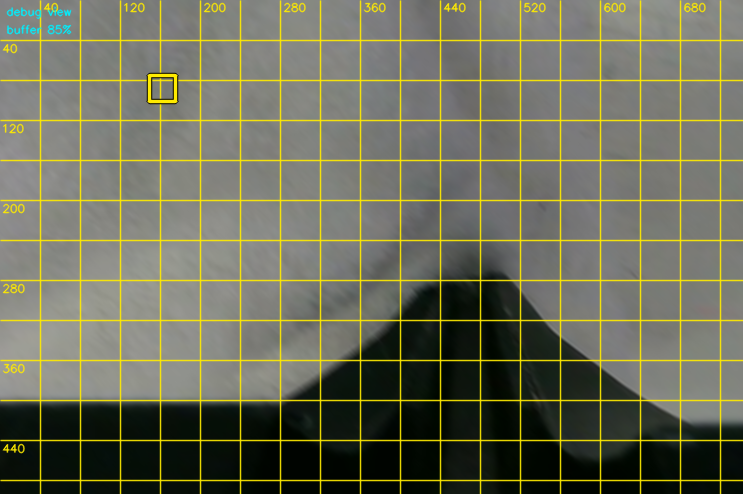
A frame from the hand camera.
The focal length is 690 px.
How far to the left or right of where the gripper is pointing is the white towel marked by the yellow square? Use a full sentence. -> The side-to-side move that centers the gripper on the white towel marked by the yellow square is 56 mm to the left.
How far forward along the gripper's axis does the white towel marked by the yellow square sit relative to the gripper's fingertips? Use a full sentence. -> For the fingertips to be even with the white towel marked by the yellow square, the arm must advance 15 mm.
